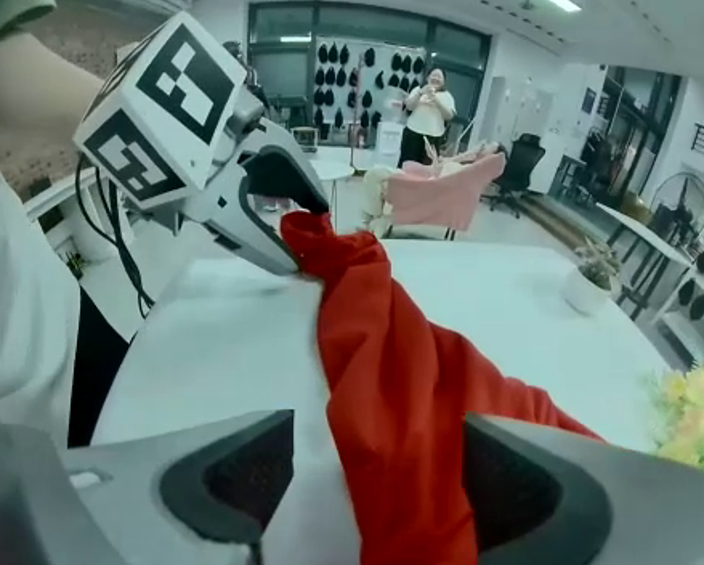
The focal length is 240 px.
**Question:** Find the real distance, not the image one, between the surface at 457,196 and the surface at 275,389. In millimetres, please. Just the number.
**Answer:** 1633

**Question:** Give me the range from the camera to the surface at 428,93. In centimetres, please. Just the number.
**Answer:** 197.3

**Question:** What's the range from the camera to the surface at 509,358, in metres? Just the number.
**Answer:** 0.185

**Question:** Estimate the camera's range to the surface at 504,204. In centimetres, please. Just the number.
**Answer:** 315.8

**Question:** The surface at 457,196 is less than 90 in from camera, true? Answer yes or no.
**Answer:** Yes.

